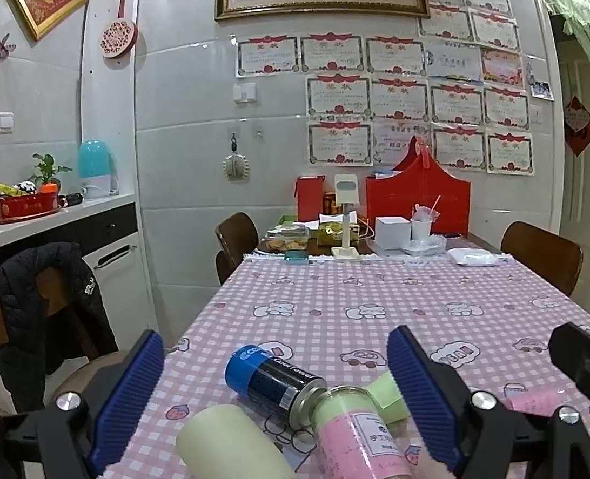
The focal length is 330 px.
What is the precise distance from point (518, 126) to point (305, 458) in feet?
5.280

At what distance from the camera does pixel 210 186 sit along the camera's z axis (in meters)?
1.466

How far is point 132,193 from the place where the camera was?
1.481 m

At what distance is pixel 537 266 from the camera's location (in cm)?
86.6

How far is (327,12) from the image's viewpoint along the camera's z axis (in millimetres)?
1222

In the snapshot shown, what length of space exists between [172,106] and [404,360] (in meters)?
1.568

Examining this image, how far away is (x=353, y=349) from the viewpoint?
0.496 meters

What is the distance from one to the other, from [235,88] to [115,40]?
0.690 metres

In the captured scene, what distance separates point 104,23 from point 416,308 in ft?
6.132

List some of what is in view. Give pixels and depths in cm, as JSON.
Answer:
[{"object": "cup", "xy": [431, 469], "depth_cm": 25.5}, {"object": "cream cylinder", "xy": [239, 466], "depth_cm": 21.0}]

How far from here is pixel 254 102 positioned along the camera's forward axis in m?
1.356

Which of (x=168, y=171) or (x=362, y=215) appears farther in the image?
(x=168, y=171)

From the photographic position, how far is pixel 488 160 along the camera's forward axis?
4.286 feet

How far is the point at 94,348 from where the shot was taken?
3.084ft

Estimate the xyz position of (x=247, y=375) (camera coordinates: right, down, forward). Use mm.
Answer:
(-52, 155, 354)

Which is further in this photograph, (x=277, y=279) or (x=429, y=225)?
(x=429, y=225)

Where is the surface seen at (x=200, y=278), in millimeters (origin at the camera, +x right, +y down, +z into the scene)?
(-461, 191, 1582)

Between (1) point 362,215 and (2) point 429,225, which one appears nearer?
(2) point 429,225
